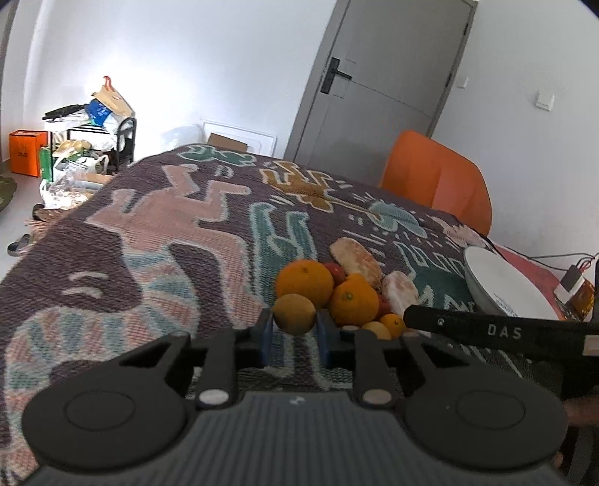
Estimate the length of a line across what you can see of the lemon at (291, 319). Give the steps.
Physical span ≈ 2.1 cm
Edges: (285, 332), (303, 296)
Apparent span = sqrt((303 - 285)^2 + (332 - 296)^2) = 40 px
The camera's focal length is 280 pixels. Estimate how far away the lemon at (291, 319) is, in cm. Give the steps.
Distance = focal length * physical span / apparent span = 280 * 2.1 / 40 = 14.7 cm
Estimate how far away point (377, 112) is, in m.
1.53
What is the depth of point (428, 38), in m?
1.23
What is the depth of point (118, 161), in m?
1.37
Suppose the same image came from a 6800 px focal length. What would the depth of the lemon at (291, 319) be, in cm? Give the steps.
Distance = focal length * physical span / apparent span = 6800 * 2.1 / 40 = 357.0 cm
